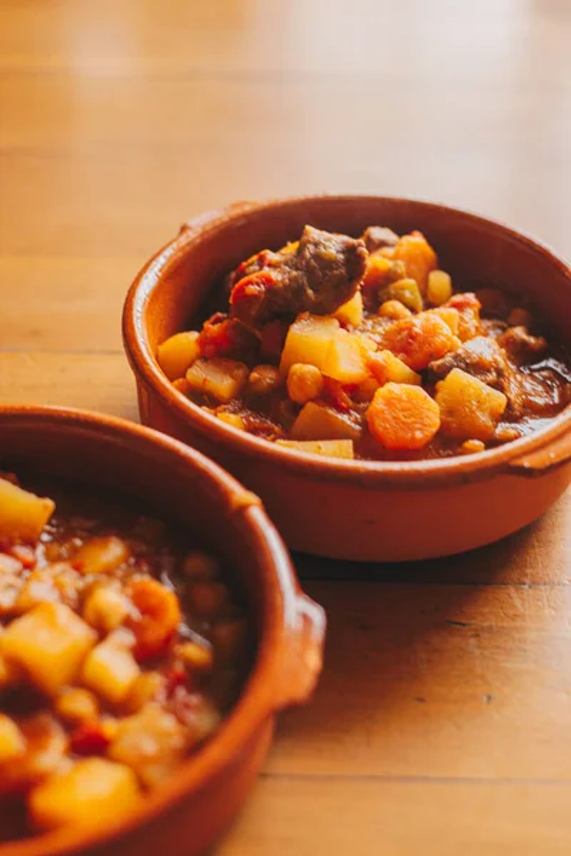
Query: Can the hand, opened 3 inches, get around the beef piece at 300,278? Write 1 for yes and 0 for no.
Result: 1
Query: What's the minimum gripper opening that fits around the carrot slice at 403,417 (inches)?
Result: Just about 1.0 inches.
Query: Compute the real length of the beef piece at 300,278. Use inches.
Result: Approximately 2.1 inches.
Query: Tell me the distance from the viewpoint to the bowl handle at 301,654. Use inches.
Result: 16.7 inches.
